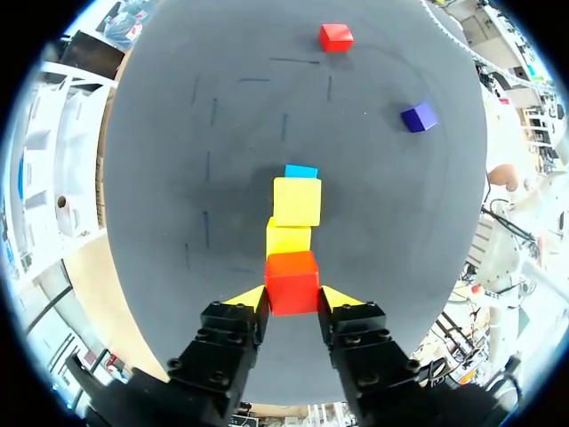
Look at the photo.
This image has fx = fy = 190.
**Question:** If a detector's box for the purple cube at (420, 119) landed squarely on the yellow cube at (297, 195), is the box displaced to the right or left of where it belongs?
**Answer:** left

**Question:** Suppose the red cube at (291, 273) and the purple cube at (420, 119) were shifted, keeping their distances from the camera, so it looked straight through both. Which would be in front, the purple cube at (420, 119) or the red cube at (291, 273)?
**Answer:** the red cube

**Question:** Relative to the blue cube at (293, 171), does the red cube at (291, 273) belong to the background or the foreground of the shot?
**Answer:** the foreground

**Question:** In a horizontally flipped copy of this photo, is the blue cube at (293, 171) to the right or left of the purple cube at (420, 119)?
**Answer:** right

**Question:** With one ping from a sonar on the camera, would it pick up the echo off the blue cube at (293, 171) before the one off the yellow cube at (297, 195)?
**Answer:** no

